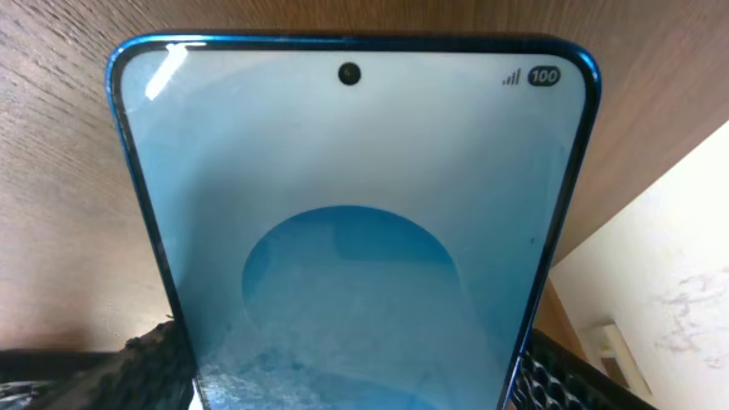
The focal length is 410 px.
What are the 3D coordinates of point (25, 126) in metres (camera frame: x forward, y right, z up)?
(0.155, -0.131, 0.031)

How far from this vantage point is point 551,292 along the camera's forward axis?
98.4 centimetres

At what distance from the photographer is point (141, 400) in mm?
82

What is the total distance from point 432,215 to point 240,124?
3.6 cm

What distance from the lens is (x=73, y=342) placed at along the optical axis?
1.451ft

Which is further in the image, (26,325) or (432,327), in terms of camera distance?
(26,325)

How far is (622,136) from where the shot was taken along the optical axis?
32.8 cm

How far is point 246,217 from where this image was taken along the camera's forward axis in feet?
0.242

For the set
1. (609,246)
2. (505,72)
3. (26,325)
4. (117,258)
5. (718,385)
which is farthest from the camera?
(609,246)

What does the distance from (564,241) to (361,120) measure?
2.252 ft

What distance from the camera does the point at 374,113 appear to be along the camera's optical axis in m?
0.065

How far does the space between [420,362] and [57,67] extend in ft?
0.491

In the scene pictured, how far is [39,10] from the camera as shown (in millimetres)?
118

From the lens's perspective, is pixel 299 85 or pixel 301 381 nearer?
pixel 299 85

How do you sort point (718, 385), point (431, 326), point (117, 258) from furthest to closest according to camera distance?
point (718, 385) > point (117, 258) > point (431, 326)

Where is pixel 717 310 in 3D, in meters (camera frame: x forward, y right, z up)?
(0.456, 0.396, -0.118)

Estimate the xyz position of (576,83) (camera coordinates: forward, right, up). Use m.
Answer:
(0.061, 0.032, 0.018)

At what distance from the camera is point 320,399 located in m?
0.095

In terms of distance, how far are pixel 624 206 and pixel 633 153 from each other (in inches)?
8.57

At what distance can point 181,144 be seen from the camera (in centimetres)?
6.8

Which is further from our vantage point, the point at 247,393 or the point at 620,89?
the point at 620,89

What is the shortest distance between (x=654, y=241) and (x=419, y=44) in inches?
23.57

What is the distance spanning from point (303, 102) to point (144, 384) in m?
0.066
